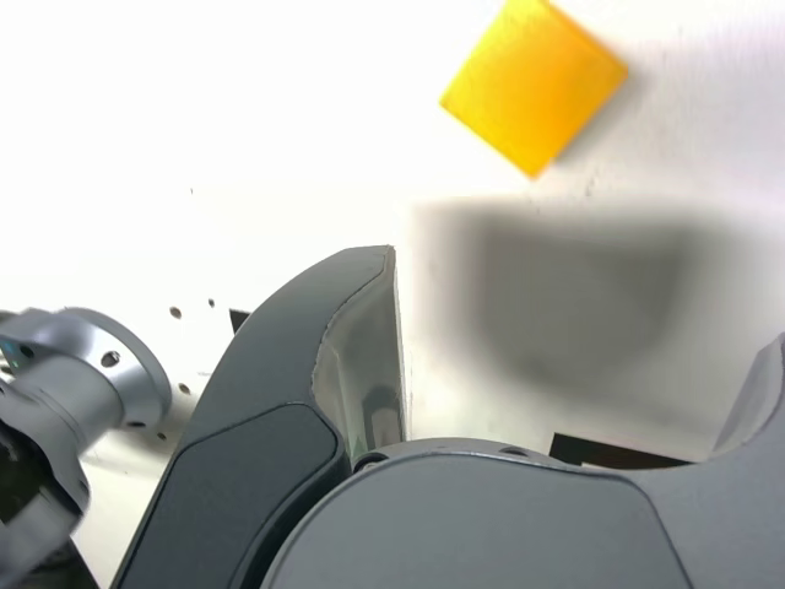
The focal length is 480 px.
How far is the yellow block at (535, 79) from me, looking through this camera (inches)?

Approximately 5.5 inches.

